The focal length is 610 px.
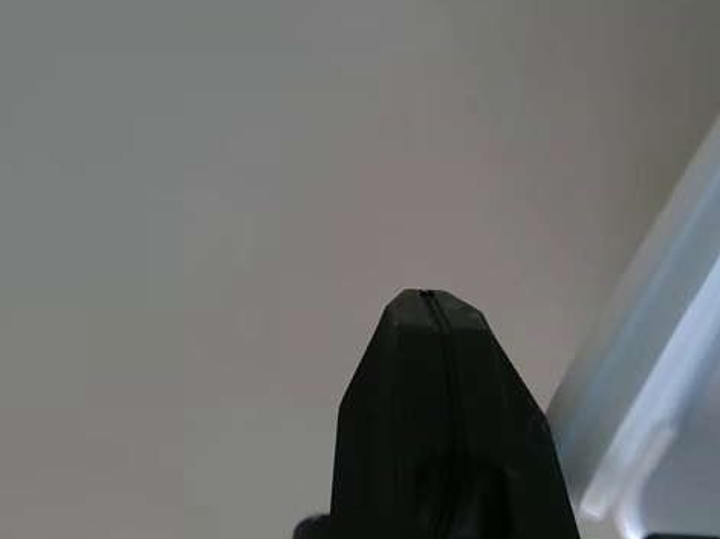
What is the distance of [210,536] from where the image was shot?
7.36 inches

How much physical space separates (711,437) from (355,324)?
0.11 m

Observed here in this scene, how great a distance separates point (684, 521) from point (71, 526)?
0.612 feet

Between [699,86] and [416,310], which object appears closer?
[416,310]

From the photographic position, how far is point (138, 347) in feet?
0.70

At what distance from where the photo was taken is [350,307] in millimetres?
197

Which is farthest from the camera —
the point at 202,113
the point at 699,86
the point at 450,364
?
the point at 202,113

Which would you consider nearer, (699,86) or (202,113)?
(699,86)

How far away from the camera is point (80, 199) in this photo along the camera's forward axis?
0.787ft

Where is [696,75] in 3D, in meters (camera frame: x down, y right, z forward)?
(-0.062, 0.107, 0.191)

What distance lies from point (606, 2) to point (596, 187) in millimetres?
70

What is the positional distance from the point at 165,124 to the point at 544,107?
142 millimetres

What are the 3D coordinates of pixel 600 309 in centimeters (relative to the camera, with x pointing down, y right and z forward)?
(1.2, 7.1, 17.7)

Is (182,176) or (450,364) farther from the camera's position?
(182,176)

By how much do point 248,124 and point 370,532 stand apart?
0.19 meters

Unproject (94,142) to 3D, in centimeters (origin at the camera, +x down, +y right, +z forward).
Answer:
(-5.1, -10.6, 24.6)

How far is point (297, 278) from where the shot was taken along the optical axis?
20.6 cm

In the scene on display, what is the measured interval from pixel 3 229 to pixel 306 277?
0.431ft

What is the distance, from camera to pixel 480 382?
0.278ft

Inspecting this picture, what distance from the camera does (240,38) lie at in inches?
9.55

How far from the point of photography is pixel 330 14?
0.23 m

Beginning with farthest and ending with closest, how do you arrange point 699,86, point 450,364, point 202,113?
point 202,113, point 699,86, point 450,364

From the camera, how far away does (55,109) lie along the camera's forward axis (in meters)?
0.26
